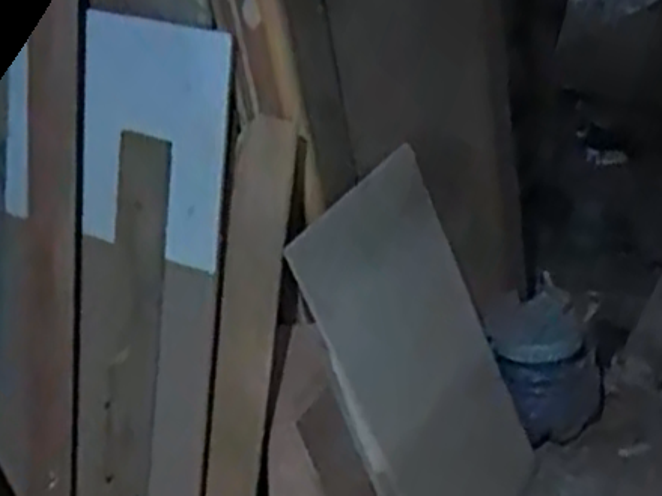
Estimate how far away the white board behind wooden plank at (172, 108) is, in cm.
139.9
